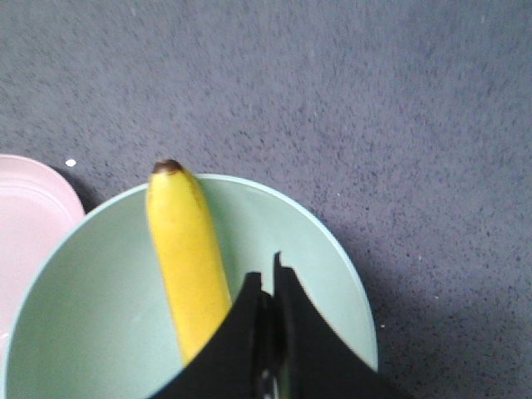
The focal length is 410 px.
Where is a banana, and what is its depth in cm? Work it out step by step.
Position in the image: (179, 222)
Endpoints: (159, 266), (220, 251)
Size in the image = sqrt((220 - 159)^2 + (266 - 251)^2) = 63 px
Real size ≈ 3.8 cm
Distance = focal length * real size / size in the image = 410 * 3.8 / 63 = 24.7 cm
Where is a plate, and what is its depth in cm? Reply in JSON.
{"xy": [41, 208], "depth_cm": 35.8}
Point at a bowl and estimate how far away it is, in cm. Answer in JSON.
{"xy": [93, 337], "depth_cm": 27.6}
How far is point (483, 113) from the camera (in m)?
0.39
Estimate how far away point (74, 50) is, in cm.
45.6
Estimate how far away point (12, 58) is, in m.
0.46
